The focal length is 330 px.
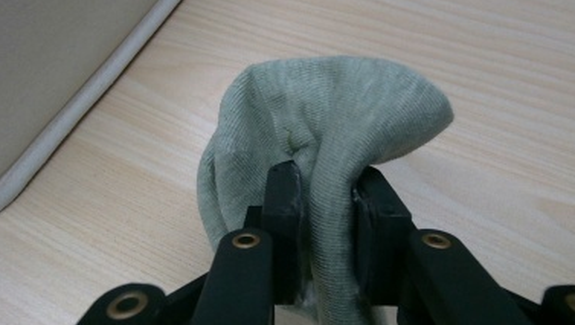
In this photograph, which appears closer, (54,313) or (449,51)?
(54,313)

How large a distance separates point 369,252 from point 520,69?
185 mm

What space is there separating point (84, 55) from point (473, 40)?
0.23 meters

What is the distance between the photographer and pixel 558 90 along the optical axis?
0.19m

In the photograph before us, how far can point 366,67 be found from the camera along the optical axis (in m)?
0.09

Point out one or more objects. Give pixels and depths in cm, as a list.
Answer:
- box wall (38, 70): 16.3 cm
- grey-green knitted sock (328, 130): 9.6 cm

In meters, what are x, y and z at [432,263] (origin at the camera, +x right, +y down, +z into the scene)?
(0.028, 0.019, 0.063)

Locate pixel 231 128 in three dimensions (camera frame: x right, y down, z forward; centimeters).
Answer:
(-1.6, -1.0, 9.6)

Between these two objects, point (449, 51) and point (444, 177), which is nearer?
point (444, 177)

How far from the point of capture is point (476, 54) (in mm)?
202

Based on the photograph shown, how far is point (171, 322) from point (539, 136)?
0.650 feet

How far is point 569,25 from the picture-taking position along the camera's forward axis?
0.21 m

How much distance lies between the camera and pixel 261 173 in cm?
10.9

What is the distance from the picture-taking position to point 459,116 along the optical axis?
18.3cm

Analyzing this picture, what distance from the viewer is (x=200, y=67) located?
20.7 cm

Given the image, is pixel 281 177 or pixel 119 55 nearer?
pixel 281 177

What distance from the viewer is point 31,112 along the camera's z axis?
0.548ft
